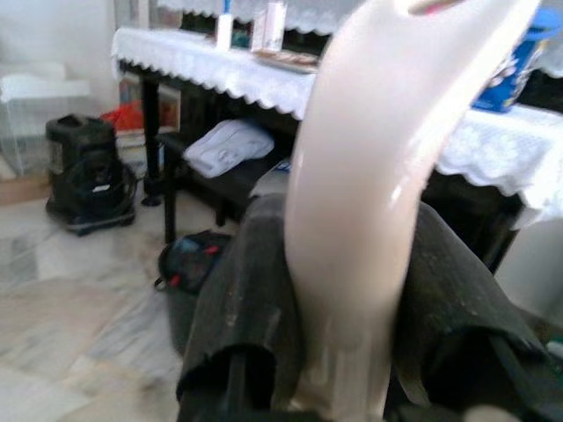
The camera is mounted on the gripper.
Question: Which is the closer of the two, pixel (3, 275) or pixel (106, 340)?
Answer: The closer one is pixel (106, 340).

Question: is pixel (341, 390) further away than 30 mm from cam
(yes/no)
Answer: Yes

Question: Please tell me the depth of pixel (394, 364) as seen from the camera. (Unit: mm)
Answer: The camera is 70 mm from pixel (394, 364).

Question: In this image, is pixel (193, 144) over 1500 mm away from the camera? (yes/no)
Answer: No

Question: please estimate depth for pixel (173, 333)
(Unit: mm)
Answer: It's roughly 932 mm from the lens.

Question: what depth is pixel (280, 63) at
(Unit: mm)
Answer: 856 mm or so.

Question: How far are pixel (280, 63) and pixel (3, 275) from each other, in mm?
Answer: roughly 1065 mm

